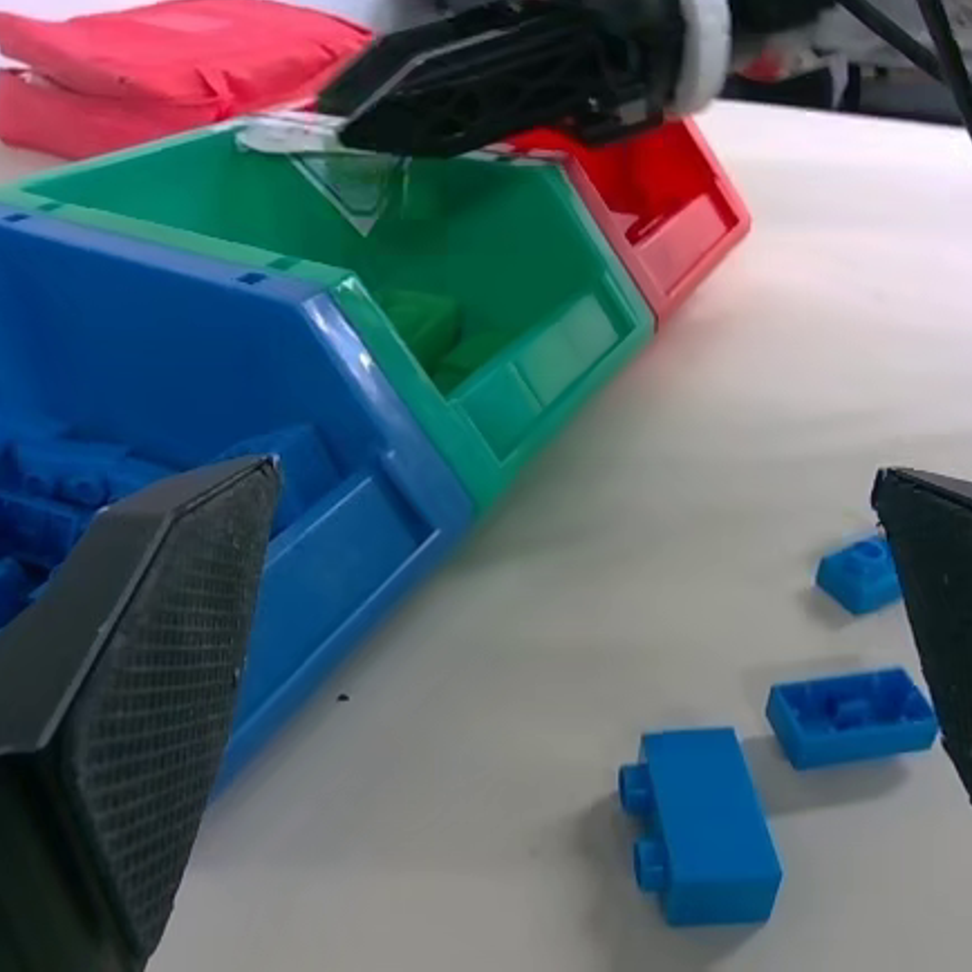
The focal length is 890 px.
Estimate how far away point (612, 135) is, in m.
0.291
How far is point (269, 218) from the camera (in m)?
0.346
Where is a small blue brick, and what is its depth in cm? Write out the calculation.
Pixel: (856, 715)
Opposite edges: (845, 675), (857, 759)
Size in pixels = sqrt((857 - 845)^2 + (759 - 675)^2) = 85 px
Physical size: about 1.8 cm
Distance from the camera = focal length * physical size / size in pixels = 890 * 1.8 / 85 = 18.8 cm
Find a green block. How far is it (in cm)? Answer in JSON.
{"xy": [487, 294], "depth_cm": 32.7}
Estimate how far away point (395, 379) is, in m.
0.211
